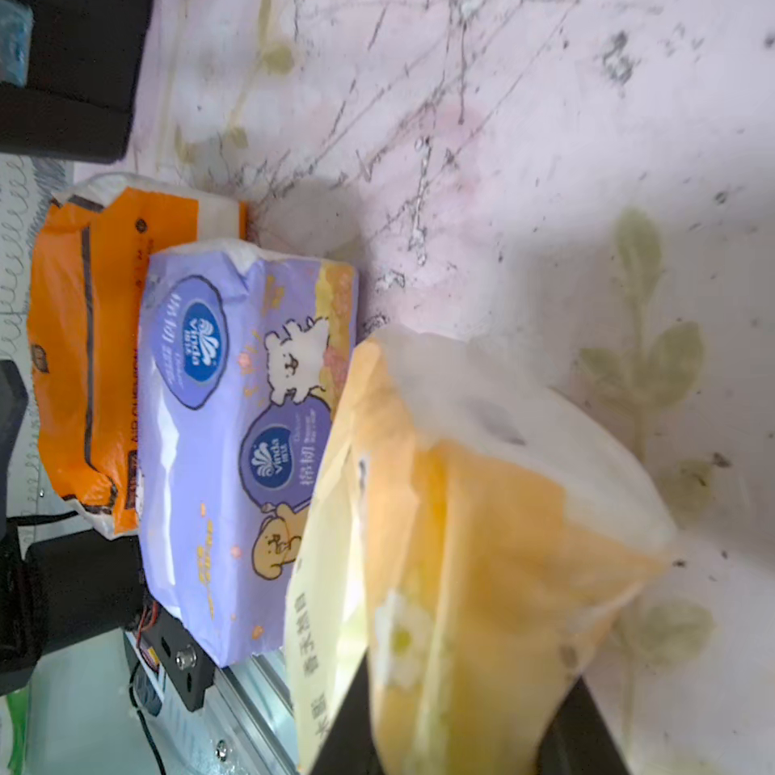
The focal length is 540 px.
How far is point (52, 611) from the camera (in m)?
0.321
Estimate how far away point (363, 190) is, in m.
0.228
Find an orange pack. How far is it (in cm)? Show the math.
Pixel: (118, 218)
Edges: (50, 480), (159, 185)
Apparent span = √((159 - 50)² + (480 - 185)²) = 314 px
Actual span ≈ 14.8 cm
Distance = focal length × actual span / apparent span = 540 × 14.8 / 314 = 25.5 cm
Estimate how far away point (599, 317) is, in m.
0.158
